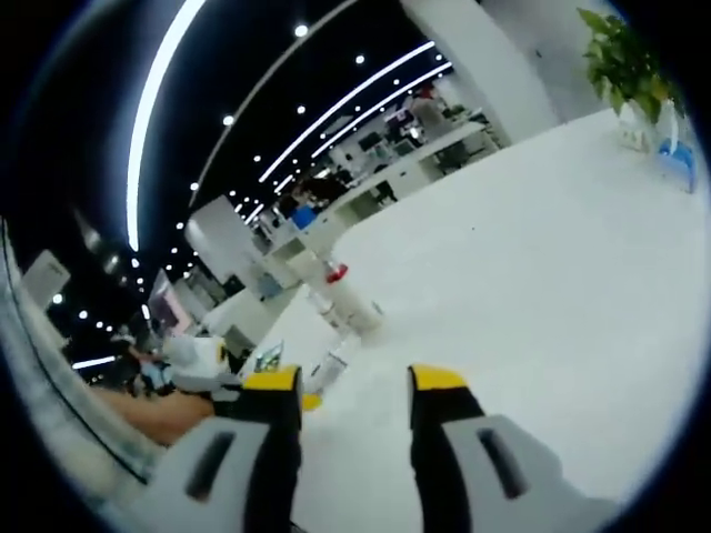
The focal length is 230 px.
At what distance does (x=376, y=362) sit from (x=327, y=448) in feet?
0.511

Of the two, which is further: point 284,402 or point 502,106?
point 502,106

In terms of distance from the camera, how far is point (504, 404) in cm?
16.4

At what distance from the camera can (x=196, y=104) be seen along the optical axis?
5.998 feet

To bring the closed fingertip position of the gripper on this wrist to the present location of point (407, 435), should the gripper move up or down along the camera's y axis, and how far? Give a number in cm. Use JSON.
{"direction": "down", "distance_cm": 13.7}

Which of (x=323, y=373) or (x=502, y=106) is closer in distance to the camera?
(x=323, y=373)

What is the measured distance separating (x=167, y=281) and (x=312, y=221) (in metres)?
2.706

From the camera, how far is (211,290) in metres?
4.938

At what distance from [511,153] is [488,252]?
24.43 inches

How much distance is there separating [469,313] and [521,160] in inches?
24.65

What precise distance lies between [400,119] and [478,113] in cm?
163.6

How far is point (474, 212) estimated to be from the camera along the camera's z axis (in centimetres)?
51.6

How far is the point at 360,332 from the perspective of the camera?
1.387ft

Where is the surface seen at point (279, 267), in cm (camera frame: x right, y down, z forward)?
(-130.1, 4.3, 382.2)

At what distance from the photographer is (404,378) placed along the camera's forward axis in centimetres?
28.1

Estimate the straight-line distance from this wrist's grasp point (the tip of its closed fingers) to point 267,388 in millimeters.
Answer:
68

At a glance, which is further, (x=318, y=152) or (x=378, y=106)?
(x=318, y=152)

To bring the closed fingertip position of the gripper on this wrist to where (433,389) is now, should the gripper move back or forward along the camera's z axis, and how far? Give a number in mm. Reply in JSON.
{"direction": "back", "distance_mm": 46}

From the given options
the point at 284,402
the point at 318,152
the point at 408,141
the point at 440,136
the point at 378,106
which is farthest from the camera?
the point at 318,152

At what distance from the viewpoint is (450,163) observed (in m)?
2.940

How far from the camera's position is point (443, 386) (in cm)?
8.3

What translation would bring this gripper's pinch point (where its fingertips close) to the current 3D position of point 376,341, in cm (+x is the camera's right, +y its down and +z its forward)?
(2.4, 7.8, 25.8)

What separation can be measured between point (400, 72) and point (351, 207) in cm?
432.2

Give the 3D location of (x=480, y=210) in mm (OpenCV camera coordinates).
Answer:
(310, -135, 508)

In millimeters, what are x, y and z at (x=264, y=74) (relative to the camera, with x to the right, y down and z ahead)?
(-1085, -2269, 1923)

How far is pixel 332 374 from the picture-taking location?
37.7 centimetres

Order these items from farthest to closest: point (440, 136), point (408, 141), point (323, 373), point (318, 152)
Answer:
point (318, 152), point (408, 141), point (440, 136), point (323, 373)
